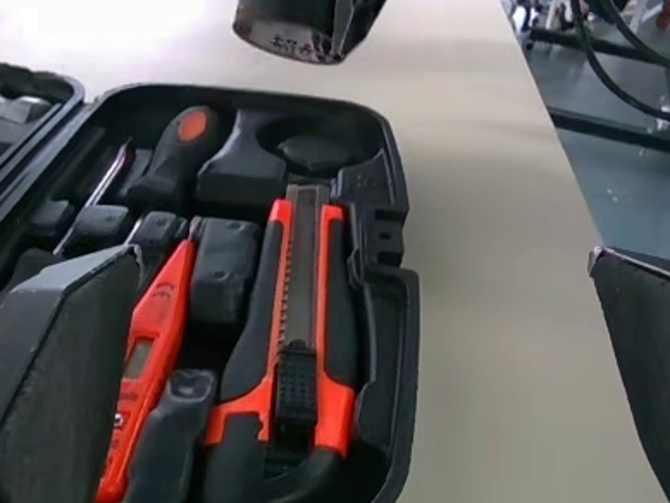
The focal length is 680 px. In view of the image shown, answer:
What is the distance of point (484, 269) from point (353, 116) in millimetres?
101

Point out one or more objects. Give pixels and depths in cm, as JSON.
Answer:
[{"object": "black-and-orange screwdriver handle", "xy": [176, 147], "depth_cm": 28.5}]

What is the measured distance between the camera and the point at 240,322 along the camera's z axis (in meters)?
0.213

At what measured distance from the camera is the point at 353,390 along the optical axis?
0.617 feet

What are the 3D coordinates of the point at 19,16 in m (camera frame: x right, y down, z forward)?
(-0.236, -0.176, 0.495)

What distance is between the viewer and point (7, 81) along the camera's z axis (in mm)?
332

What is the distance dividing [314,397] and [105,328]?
9.9 centimetres

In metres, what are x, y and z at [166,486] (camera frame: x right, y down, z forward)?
(-0.039, 0.054, 0.155)

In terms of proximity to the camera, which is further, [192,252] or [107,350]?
[192,252]

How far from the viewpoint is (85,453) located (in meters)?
0.078

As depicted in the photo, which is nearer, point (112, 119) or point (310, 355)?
point (310, 355)

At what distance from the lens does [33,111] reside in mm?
308

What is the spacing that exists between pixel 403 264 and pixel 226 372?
0.345 ft

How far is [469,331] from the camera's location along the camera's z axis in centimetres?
24.3

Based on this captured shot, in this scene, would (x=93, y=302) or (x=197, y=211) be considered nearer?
(x=93, y=302)

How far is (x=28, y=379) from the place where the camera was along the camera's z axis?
0.063 metres

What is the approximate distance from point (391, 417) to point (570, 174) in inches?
8.54

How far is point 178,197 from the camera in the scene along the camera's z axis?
0.852ft
